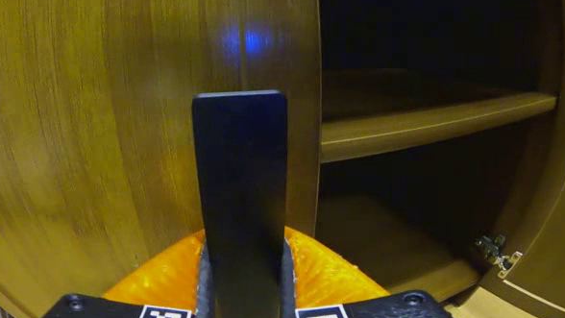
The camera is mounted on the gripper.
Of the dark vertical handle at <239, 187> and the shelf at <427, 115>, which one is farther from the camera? the shelf
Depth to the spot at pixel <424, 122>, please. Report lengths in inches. 6in
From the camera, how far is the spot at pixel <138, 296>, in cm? 9cm
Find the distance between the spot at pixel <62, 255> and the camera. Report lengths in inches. 6in
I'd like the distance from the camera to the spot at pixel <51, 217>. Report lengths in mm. 126mm
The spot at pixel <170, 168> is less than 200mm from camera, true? yes
